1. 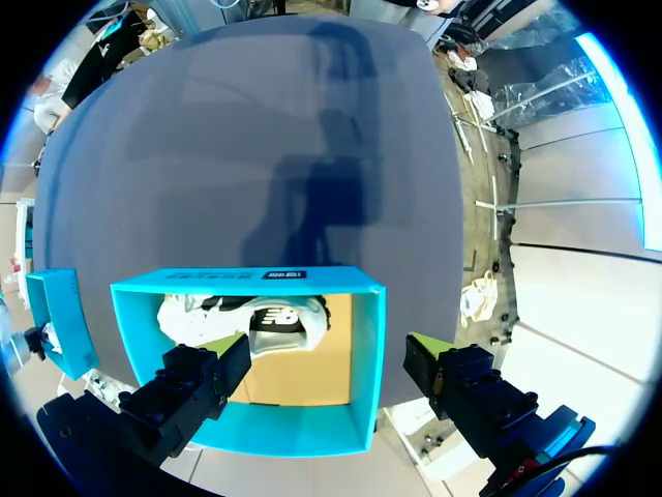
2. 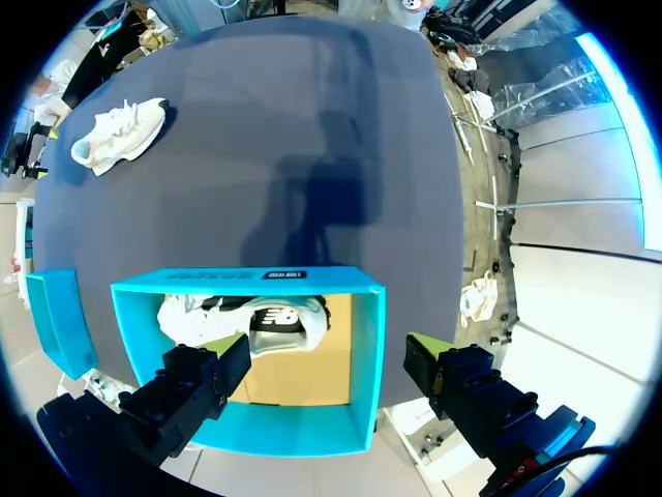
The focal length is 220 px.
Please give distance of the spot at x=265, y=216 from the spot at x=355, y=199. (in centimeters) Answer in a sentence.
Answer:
I get 15.1 cm.
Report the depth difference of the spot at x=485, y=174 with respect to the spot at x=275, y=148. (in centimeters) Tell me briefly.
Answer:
by 88.5 cm
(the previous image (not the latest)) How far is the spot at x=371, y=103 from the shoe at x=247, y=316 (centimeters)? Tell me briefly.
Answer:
About 42.0 cm.
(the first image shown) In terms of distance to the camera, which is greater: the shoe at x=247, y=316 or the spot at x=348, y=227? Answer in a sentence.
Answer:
The spot at x=348, y=227 is the more distant one.
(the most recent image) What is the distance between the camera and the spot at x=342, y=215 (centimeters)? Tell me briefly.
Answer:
35.6 cm, roughly.
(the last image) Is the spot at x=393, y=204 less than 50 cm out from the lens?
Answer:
Yep.
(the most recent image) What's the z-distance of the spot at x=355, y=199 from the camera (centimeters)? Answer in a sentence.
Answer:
I'd estimate 35.6 cm.
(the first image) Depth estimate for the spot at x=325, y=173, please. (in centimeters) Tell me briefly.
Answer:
Estimated at 34.7 cm.
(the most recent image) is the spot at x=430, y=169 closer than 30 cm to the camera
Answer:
Nope.
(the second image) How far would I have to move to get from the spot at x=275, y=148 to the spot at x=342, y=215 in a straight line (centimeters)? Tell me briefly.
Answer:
Approximately 16.4 cm.
